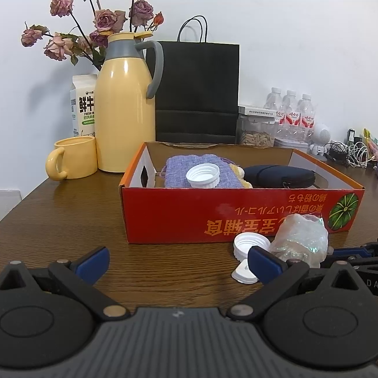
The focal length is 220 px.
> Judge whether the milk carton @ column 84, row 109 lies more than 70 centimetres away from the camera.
no
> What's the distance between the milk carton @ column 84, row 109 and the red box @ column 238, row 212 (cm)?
44.3 centimetres
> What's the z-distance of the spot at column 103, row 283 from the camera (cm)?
17.7 centimetres
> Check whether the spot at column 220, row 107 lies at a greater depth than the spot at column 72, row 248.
yes
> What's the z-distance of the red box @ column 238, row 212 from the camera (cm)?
22.5 centimetres
